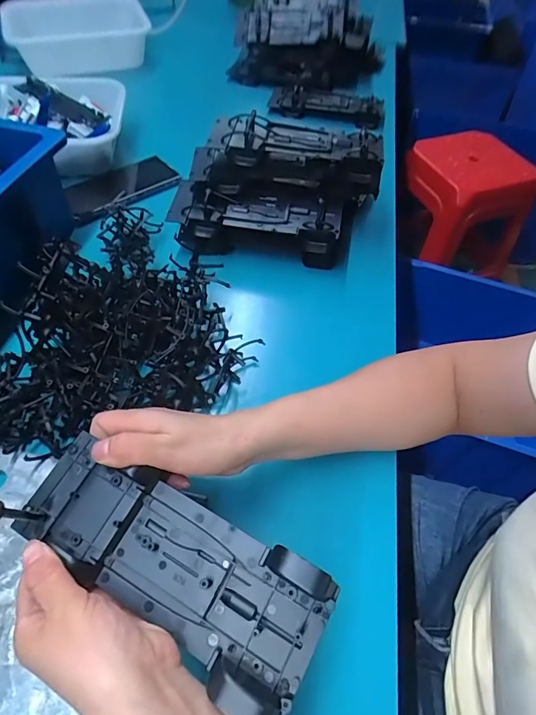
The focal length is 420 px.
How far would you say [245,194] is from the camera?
46.4cm

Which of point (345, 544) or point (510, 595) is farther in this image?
point (345, 544)

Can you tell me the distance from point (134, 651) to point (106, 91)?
2.176 ft

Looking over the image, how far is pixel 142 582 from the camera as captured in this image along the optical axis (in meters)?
0.246

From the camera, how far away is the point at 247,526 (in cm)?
33.5

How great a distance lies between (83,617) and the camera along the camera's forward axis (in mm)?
209

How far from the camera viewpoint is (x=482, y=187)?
3.502ft

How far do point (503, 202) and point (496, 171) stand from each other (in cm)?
8.5

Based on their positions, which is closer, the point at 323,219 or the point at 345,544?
the point at 345,544

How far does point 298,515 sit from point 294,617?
0.113 m

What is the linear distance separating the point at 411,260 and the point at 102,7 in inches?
33.51

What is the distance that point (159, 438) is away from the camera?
259 mm

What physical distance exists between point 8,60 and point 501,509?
3.459 feet

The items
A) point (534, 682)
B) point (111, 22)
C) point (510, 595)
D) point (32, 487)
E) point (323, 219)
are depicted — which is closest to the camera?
point (534, 682)

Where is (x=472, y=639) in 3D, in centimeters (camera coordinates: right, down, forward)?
(15.5, 21.3, 31.8)

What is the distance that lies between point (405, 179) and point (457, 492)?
841 millimetres

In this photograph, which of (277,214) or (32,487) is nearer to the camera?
(32,487)

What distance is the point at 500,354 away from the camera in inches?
12.63

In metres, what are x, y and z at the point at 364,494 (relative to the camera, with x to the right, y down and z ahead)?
(0.079, 0.113, 0.346)

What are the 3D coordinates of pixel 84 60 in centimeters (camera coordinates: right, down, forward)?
(-30.8, -49.8, 70.6)

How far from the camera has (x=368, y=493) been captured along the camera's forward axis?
34.5 cm

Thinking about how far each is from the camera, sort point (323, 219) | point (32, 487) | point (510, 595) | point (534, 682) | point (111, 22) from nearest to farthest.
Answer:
point (534, 682) → point (510, 595) → point (32, 487) → point (323, 219) → point (111, 22)

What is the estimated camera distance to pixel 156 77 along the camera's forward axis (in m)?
0.792
